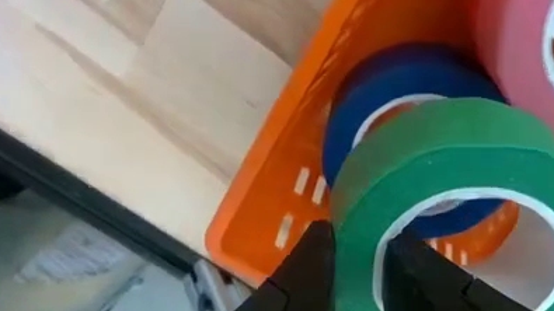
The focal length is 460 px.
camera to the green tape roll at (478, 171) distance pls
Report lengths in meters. About 0.080 meters.
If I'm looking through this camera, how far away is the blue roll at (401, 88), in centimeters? 11.6 centimeters.
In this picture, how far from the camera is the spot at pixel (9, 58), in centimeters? Its depth is about 17.8 centimeters.
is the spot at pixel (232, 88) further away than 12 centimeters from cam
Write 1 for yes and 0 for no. 1
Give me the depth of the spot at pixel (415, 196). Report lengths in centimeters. The camera is 8.5 centimeters from the spot at pixel (415, 196).
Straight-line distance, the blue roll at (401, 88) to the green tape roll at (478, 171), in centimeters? Approximately 4.1 centimeters.
